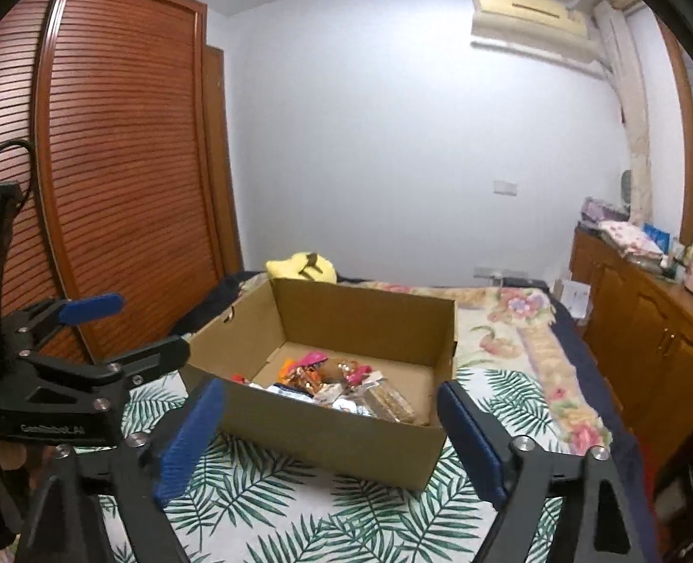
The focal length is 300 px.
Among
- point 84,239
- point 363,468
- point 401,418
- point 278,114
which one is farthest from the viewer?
point 278,114

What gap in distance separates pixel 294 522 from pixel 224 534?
77 millimetres

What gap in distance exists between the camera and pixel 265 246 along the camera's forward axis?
7.600ft

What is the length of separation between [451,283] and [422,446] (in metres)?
1.99

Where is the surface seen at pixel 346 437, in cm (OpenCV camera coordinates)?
(0.1, 14.3, 24.8)

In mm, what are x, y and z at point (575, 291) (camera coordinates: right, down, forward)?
(1501, 38, 1526)

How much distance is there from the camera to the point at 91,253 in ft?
1.99

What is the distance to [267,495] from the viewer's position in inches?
10.03

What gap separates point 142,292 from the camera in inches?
31.90

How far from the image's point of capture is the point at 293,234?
2220 mm

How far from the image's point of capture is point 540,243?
1.79m

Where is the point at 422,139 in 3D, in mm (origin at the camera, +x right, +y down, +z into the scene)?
(498, -920, 1732)

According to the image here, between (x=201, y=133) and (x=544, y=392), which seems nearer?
(x=544, y=392)

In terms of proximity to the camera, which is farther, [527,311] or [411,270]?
[411,270]

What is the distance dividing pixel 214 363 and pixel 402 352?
0.29m

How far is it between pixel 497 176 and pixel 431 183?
1.514ft

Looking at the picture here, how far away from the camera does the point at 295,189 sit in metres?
2.07

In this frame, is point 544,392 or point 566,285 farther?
point 566,285

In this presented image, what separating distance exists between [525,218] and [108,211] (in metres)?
2.23

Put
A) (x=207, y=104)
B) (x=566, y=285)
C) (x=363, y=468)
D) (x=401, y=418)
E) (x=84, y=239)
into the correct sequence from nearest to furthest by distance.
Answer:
(x=363, y=468), (x=401, y=418), (x=84, y=239), (x=207, y=104), (x=566, y=285)

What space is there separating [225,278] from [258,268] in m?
1.16

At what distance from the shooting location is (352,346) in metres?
0.49

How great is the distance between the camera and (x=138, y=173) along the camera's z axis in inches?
29.51
